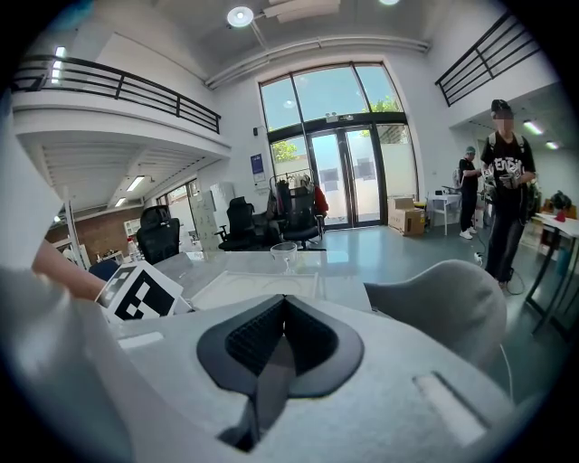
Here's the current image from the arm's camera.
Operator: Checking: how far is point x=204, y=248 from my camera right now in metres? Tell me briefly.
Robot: About 3.70 metres.
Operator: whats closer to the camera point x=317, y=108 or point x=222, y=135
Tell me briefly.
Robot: The nearer one is point x=317, y=108.
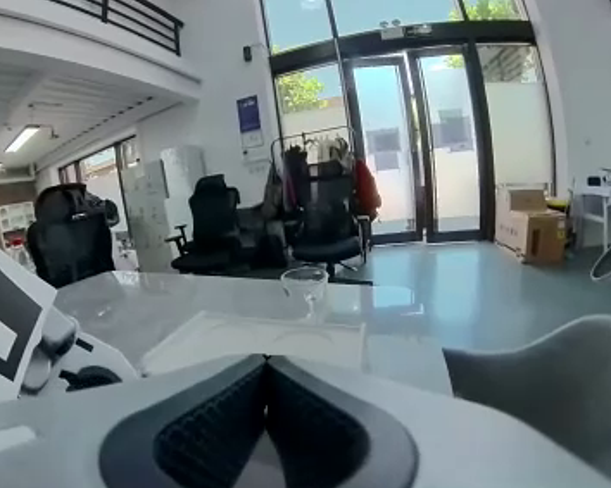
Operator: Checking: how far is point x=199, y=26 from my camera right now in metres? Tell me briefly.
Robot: About 2.87 metres.
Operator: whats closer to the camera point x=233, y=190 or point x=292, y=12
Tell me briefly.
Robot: The nearer one is point x=233, y=190.
